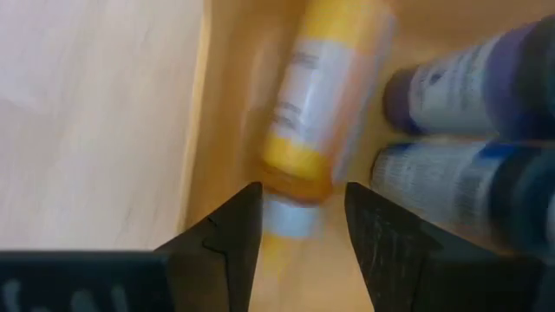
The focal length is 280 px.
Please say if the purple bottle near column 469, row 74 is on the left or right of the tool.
right
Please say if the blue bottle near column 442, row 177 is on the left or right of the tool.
right
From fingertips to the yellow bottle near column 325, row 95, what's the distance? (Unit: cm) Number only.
4.2
